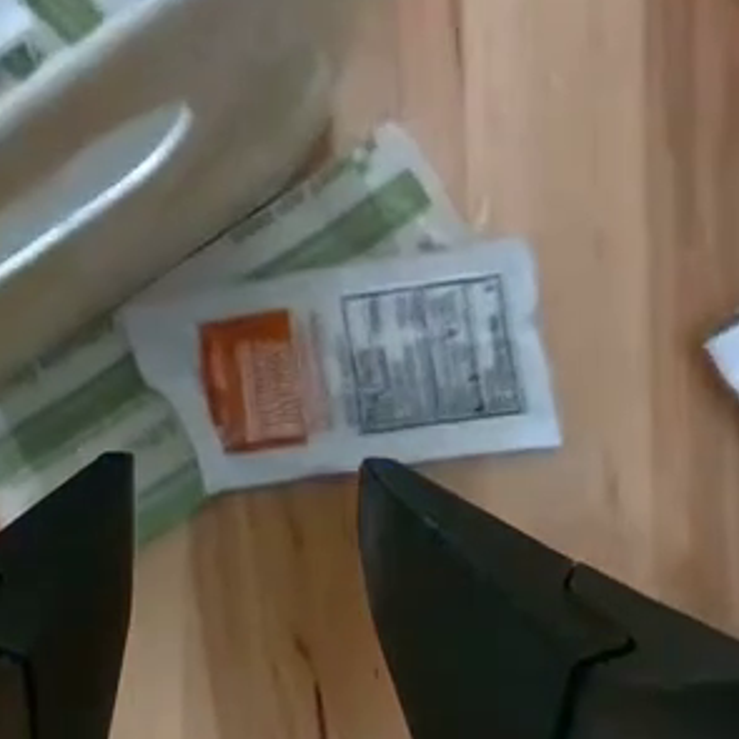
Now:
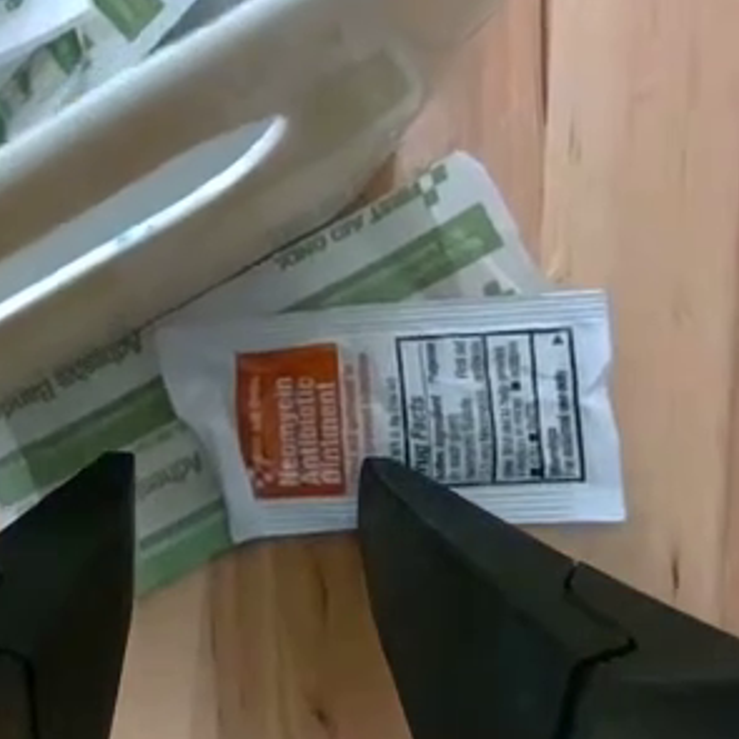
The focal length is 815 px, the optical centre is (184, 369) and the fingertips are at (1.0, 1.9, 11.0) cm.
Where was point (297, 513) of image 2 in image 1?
[265, 465]
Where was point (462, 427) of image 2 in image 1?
[405, 373]
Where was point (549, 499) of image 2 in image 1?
[491, 432]
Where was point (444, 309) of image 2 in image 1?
[382, 267]
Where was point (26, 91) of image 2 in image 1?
out of view
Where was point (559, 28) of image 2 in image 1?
out of view
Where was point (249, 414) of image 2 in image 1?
[214, 378]
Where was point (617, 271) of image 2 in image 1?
[539, 219]
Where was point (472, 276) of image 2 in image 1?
[407, 236]
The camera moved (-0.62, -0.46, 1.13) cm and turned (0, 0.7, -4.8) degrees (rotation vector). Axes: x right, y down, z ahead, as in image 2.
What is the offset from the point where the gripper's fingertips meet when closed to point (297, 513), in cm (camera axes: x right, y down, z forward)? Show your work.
Match in image 1: (265, 465)
Lens distortion: small
Without the rotation = (265, 465) rotated by (0, -0.7, 4.8) degrees = (247, 471)
Shift in x = 247 - 297 = -50 px
Pixels from centre = 247 - 184 = 63 px
Depth = (focal length * move right - pixels from centre * move ahead) / shift = (815 * (-0.62) - 63 * 1.13) / (-50) = (-505.3 - 71.19) / (-50) = -576.49 / (-50) = 11.5 cm
Right of the camera = (x - centre x) * depth / focal length = (297 - 184) * 11.5 / 815 = 1.6 cm
Down from the camera = (y - centre y) * depth / focal length = (513 - 369) * 11.5 / 815 = 2.0 cm
From the fingertips = (right, down, depth) - fingertips = (1.6, 2.0, 11.5) - (1.0, 1.9, 11.0) = (0.6, 0.1, 0.5) cm
Would the fingertips close on that exact spot? yes
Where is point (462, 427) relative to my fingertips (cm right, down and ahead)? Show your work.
Match in image 1: (405, 373)
Lens distortion: small
Without the rotation = (405, 373) rotated by (0, -0.7, 4.8) degrees = (393, 391)
Shift in x = 393 - 462 = -69 px
Pixels from centre = 393 - 184 = 209 px
Depth = (focal length * move right - pixels from centre * move ahead) / shift = (815 * (-0.62) - 209 * 1.13) / (-69) = (-505.3 - 236.17) / (-69) = -741.47 / (-69) = 10.7 cm
Right of the camera = (x - centre x) * depth / focal length = (462 - 184) * 10.7 / 815 = 3.6 cm
Down from the camera = (y - centre y) * depth / focal length = (427 - 369) * 10.7 / 815 = 0.8 cm
From the fingertips = (right, down, depth) - fingertips = (3.6, 0.8, 10.7) - (1.0, 1.9, 11.0) = (2.6, -1.1, -0.3) cm
Would the fingertips close on that exact spot? maybe
